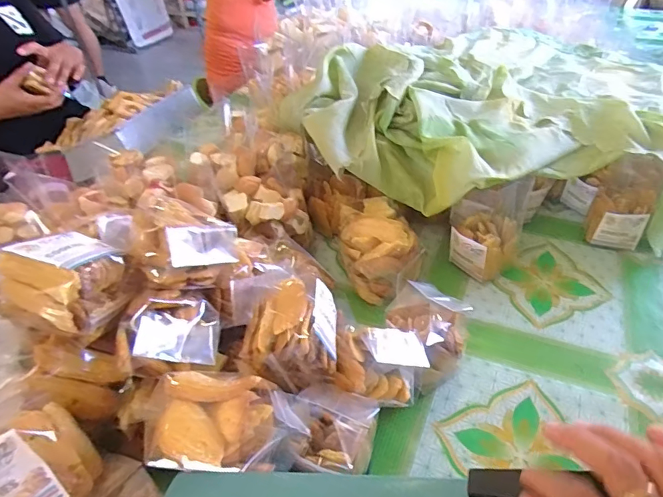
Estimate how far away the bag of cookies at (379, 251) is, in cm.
70.3
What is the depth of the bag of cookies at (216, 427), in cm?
40.1
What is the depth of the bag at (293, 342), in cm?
49.1
